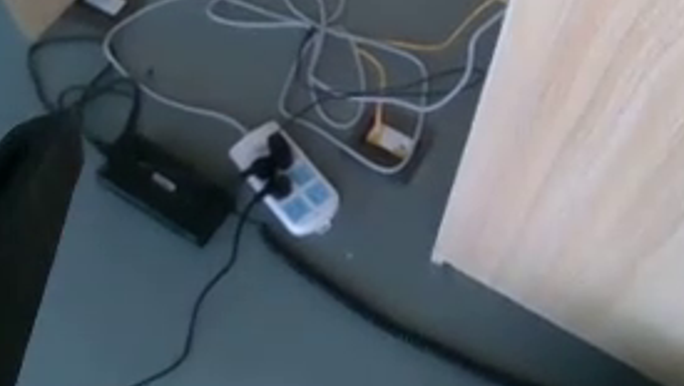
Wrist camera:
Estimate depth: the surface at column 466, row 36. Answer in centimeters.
123.4 cm.
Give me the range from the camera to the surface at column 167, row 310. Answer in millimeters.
1074 mm.
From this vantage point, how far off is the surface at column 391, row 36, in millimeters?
1233 mm.
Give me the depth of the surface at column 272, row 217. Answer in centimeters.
112.7 cm.
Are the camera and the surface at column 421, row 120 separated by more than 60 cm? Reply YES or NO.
YES.
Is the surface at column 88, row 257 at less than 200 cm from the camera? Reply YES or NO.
YES.
